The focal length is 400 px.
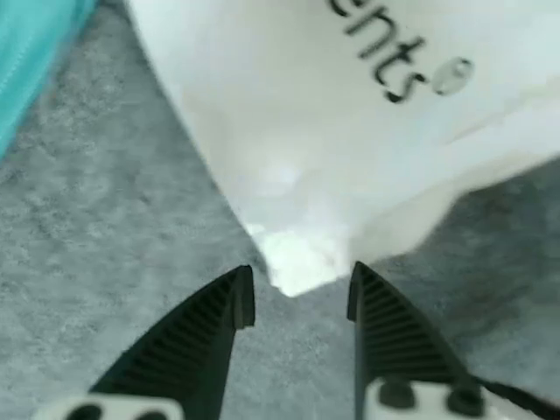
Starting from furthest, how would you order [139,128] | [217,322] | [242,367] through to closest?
1. [242,367]
2. [139,128]
3. [217,322]

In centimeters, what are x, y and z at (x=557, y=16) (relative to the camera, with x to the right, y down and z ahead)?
(9.1, -6.0, 12.5)

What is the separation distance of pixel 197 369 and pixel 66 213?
0.10 meters

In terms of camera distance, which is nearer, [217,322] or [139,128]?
[217,322]

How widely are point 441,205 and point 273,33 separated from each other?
0.295 ft

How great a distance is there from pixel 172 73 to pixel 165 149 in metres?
0.03

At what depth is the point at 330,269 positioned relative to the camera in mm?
171

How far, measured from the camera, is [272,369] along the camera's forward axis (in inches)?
7.97

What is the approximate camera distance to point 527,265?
174mm

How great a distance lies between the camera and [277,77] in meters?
0.14

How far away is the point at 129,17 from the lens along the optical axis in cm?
12.8

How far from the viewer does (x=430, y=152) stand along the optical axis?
14.9 cm

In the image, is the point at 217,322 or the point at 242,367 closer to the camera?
the point at 217,322

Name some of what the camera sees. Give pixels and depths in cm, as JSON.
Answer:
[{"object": "white shirt", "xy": [293, 262], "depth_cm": 16.9}]

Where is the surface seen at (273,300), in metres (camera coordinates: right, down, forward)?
(0.001, 0.042, 0.180)

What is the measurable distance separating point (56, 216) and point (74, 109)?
4.7cm

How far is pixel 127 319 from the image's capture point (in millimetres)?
188

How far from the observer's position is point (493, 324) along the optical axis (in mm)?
191
